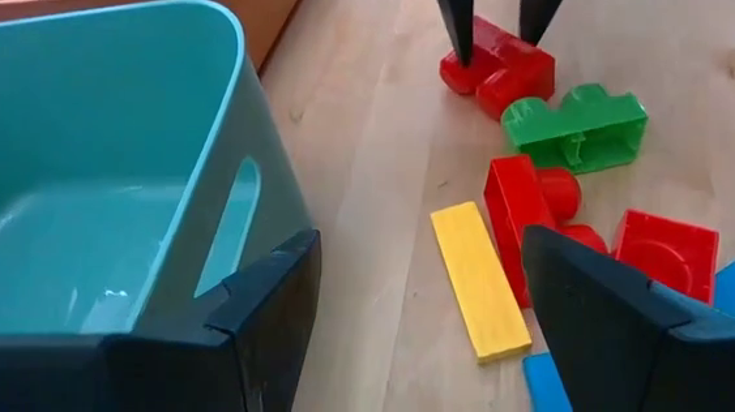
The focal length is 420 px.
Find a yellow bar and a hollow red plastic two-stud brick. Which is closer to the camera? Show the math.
Yellow bar: at (498, 331), depth ≈ 17.5 cm
Hollow red plastic two-stud brick: at (507, 74), depth ≈ 23.5 cm
Compare the depths: 17.5 < 23.5
Closer: yellow bar
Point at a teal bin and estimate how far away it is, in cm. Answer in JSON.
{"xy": [129, 196], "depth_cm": 28.1}
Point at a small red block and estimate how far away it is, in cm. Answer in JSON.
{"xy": [666, 247], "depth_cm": 16.2}
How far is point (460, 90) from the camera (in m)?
0.261
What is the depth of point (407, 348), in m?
0.193
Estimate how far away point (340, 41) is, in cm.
32.8
